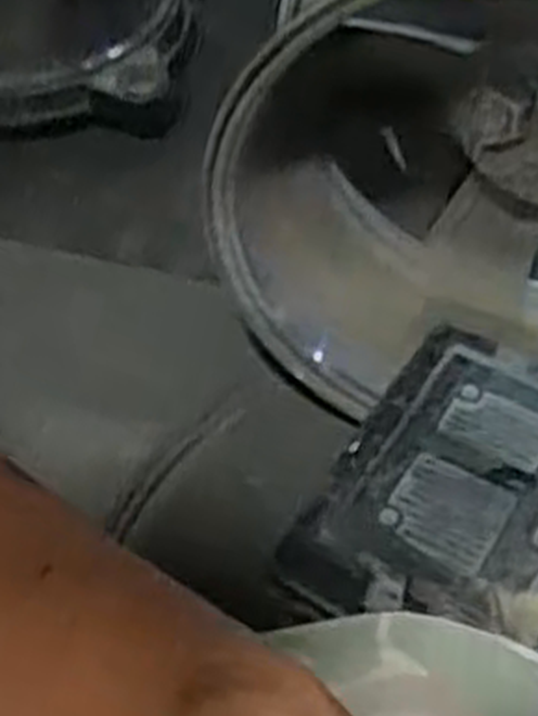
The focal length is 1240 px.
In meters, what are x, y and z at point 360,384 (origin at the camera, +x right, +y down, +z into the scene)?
(0.070, 0.020, 0.937)

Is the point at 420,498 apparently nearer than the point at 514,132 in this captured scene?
Yes

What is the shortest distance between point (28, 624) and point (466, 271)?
777mm

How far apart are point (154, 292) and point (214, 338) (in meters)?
0.075

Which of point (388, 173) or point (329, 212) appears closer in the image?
point (329, 212)

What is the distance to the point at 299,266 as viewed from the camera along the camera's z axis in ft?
3.003

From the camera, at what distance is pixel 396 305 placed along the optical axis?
37.53 inches

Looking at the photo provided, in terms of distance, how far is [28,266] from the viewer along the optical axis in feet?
3.682

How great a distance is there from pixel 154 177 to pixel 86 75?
123mm

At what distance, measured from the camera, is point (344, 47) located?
0.938 metres

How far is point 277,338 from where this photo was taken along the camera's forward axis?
89.1cm

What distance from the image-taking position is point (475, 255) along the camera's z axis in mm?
1018

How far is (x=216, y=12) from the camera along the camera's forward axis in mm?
1325

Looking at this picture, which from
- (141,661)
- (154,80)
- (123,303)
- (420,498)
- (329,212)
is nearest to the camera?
(141,661)

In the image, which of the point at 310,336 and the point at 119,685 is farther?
the point at 310,336

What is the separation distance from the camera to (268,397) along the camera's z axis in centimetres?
100.2

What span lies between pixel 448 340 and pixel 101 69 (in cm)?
59.5

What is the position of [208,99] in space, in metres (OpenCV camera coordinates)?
(-0.067, -0.292, 1.394)

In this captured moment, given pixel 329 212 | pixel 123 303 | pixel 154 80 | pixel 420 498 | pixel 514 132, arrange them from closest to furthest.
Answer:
pixel 420 498 → pixel 514 132 → pixel 329 212 → pixel 123 303 → pixel 154 80

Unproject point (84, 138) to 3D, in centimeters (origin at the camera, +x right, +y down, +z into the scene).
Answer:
(-17.6, -21.1, 119.2)

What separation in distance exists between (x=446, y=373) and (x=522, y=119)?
24.2cm

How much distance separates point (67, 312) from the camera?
110.3 cm

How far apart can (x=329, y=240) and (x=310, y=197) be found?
0.035 metres
